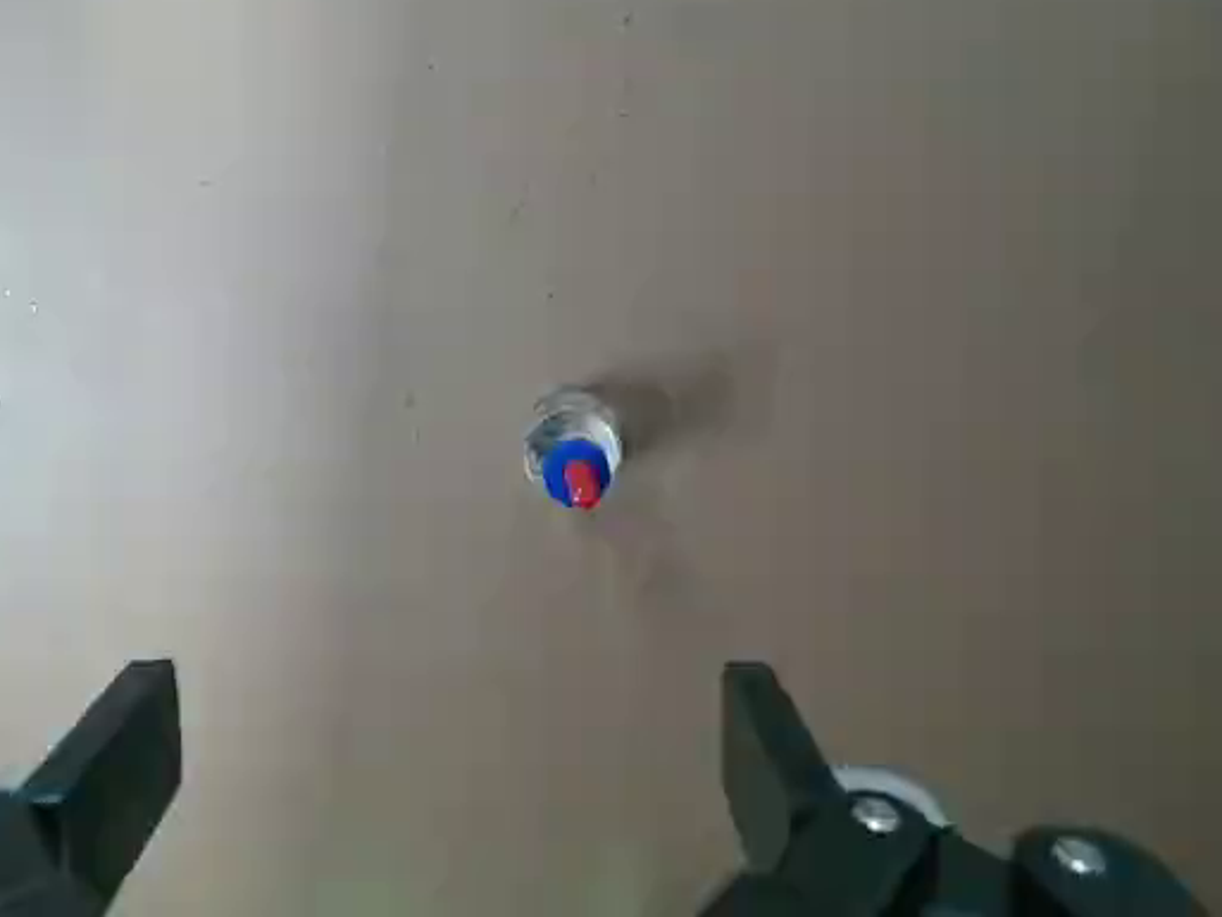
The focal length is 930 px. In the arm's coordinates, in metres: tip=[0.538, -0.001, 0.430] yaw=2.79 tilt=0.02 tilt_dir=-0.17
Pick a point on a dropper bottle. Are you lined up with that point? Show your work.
Dropper bottle: pixel (575, 451)
Spot straight below the gripper: (511, 354)
Gap right in the image ≈ 0.035 m
Gap up in the image ≈ -0.038 m
Image right, in the arm's axes = (cos(yaw), sin(yaw)) = (cos(2.79), sin(2.79)) = (-0.939, 0.344)
Image up, in the arm's axes = (-sin(yaw), cos(yaw)) = (-0.344, -0.939)
Move = gap right × image right + gap up × image up = 0.035 × (-0.939, 0.344) + (-0.038) × (-0.344, -0.939) = (-0.020, 0.048) m
Goal = tip + move = (0.538, -0.001) + (-0.020, 0.048) = (0.518, 0.047) m
Length of the move = √((-0.020)² + 0.048²) = 0.052 m
Lined up (within 0.02 m)? 0.052 ≥ 0.02, so no
